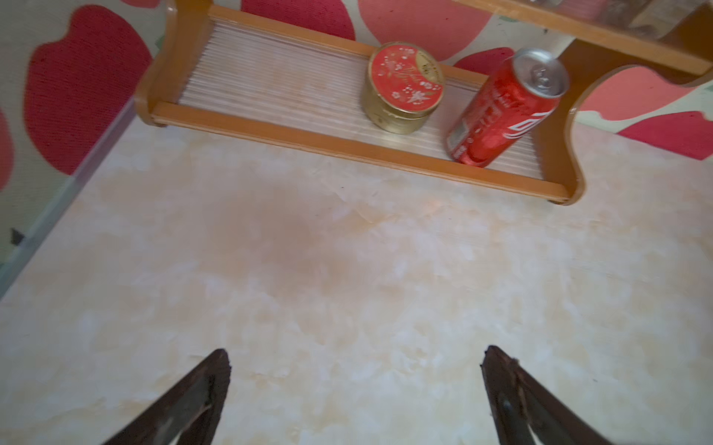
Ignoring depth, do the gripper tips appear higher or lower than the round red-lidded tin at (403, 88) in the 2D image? Lower
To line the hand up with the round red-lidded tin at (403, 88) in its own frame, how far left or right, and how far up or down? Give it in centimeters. Right by 6.0 centimeters / up by 8.4 centimeters
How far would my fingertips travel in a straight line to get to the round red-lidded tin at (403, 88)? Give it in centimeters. 28.4 centimeters
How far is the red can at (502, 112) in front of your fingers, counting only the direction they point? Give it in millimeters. 190 millimeters
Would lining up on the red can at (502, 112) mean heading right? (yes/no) Yes
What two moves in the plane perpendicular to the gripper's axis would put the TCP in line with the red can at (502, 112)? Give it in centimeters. Right by 14.2 centimeters / up by 6.6 centimeters
